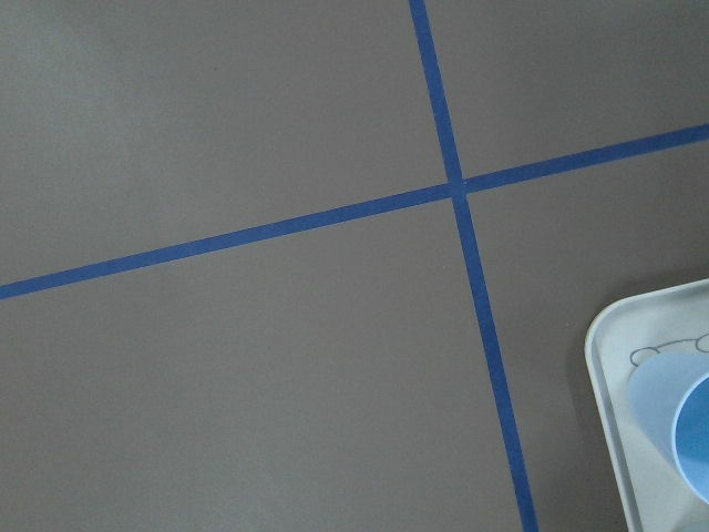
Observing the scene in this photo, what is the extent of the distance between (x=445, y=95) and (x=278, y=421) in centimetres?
25.0

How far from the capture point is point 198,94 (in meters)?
0.361

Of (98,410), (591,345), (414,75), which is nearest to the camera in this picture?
(591,345)

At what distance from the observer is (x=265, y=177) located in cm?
35.7

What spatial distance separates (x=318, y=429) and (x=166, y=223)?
18.0 centimetres

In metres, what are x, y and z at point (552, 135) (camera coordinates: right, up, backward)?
(0.128, 0.087, -0.335)

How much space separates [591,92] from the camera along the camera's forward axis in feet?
1.088

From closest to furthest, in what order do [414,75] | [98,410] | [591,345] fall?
[591,345] < [414,75] < [98,410]

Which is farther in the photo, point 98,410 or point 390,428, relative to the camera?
point 98,410

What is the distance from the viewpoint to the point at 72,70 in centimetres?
37.1

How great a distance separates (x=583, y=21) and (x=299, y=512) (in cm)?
38.0

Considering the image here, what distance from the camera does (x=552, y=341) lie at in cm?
33.8

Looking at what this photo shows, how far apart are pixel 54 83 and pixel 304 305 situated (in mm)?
244

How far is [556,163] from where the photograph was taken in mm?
335

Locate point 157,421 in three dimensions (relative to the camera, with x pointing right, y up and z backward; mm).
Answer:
(-142, -110, -370)

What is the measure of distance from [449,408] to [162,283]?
0.218 m

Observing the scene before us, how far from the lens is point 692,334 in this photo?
32.7cm

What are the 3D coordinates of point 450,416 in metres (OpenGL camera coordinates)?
(0.064, -0.099, -0.347)

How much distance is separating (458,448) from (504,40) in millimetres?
272

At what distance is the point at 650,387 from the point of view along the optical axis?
296mm

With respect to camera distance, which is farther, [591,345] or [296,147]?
[296,147]

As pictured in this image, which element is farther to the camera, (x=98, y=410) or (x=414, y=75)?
(x=98, y=410)

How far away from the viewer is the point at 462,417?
1.135 feet
